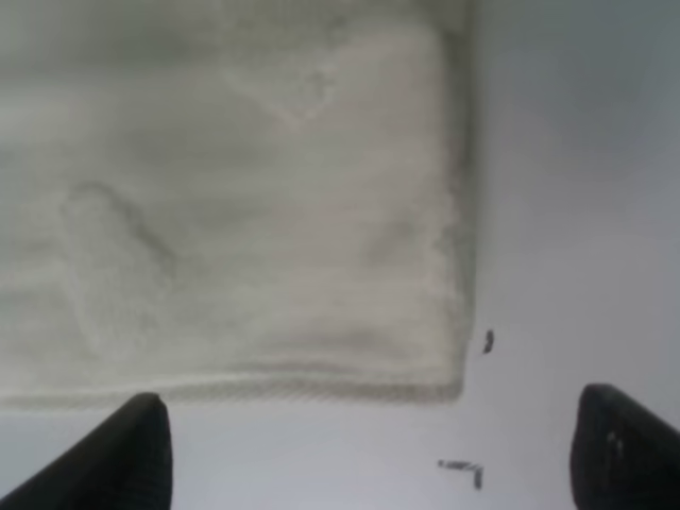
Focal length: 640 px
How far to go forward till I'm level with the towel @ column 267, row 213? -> 4.0 cm
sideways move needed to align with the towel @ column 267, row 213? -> 2.1 cm to the left
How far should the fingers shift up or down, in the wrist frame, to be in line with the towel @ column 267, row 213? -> 2.7 cm up
